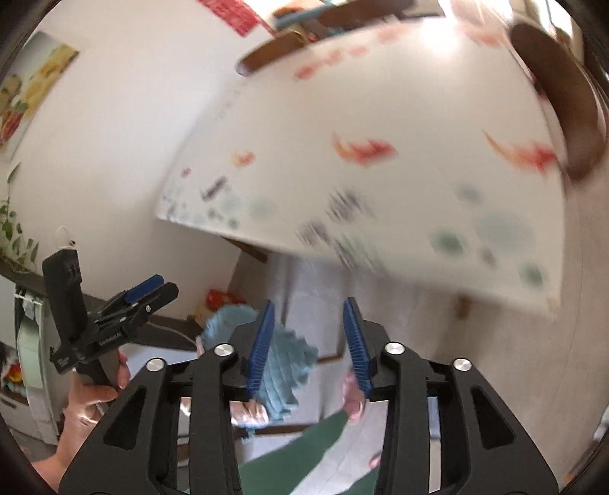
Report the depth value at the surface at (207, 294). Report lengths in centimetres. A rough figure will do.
It's 132 centimetres away.
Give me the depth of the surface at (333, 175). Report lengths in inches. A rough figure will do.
The depth is 15 inches.
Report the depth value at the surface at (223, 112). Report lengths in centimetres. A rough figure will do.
90 centimetres.
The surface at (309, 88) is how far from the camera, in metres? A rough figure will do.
Around 0.55 metres.
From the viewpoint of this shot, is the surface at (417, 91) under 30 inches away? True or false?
True.
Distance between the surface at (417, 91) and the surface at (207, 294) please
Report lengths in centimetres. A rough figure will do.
~140 centimetres
